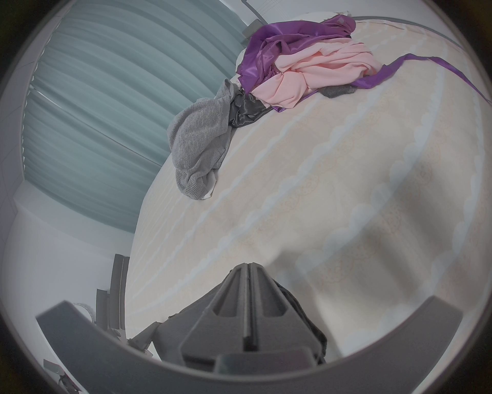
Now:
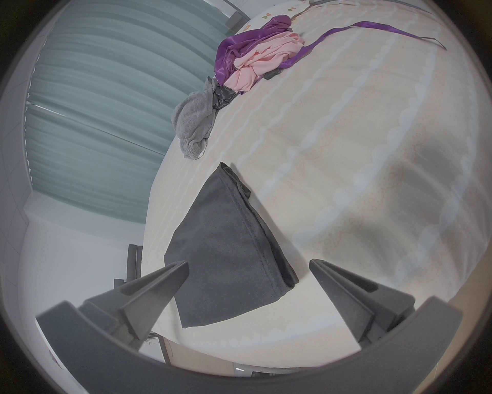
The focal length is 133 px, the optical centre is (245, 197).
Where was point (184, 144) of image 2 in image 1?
[182, 177]
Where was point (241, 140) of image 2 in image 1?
[297, 209]
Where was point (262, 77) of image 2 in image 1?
[318, 92]
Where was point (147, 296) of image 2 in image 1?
on the gripper
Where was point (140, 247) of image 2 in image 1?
[126, 260]
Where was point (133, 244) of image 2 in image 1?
[119, 254]
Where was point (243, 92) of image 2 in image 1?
[281, 109]
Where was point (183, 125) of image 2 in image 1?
[183, 146]
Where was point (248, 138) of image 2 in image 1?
[318, 214]
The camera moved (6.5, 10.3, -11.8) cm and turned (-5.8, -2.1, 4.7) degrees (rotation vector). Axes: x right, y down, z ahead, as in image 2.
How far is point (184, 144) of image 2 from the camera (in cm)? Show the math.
Match in image 1: (182, 177)
Lens distortion: too large to triangulate
Depth ≈ 35.8 cm
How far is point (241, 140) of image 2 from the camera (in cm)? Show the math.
Match in image 1: (297, 209)
Lens distortion: small
Corrected for the turn = (297, 209) rotated by (5.8, 2.1, -4.7) degrees = (303, 191)
Shift in x = 303 - 241 = 62 px
Pixels from centre = 303 - 245 = 58 px
Depth = (focal length · move right - pixels from centre · move ahead) / shift = (133 · 6.5 - 58 · (-11.8)) / 62 = (864.5 - (-684.4)) / 62 = 1548.9 / 62 = 25.0 cm
